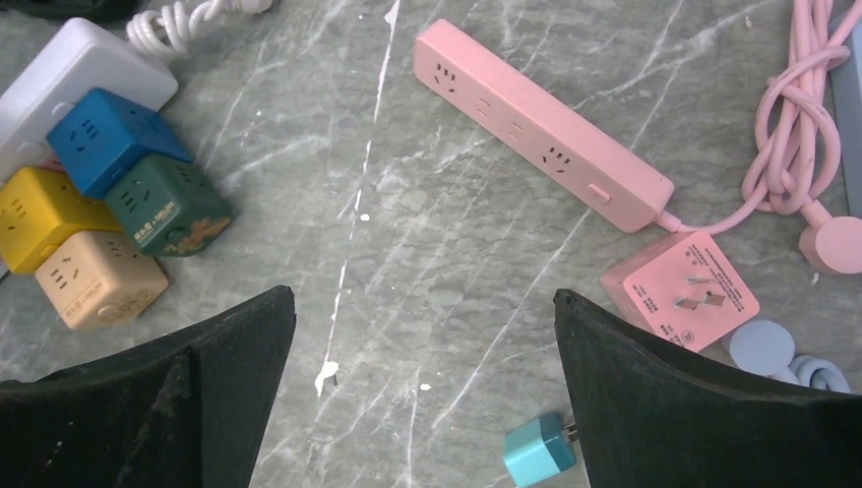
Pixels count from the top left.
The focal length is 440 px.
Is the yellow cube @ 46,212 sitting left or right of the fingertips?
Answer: Left, judging by the image.
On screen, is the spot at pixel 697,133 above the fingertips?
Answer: Yes.
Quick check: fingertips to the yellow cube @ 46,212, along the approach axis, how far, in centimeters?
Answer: 14.2 centimeters ahead.
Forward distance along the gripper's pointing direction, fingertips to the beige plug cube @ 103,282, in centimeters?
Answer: About 10.4 centimeters.
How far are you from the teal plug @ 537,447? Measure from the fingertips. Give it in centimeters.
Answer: My estimate: 20.2 centimeters.
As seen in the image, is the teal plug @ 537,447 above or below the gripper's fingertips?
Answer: In the image, the teal plug @ 537,447 is below the gripper's fingertips.
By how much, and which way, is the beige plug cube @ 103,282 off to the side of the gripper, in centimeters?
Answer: Probably 24.5 centimeters to the left.
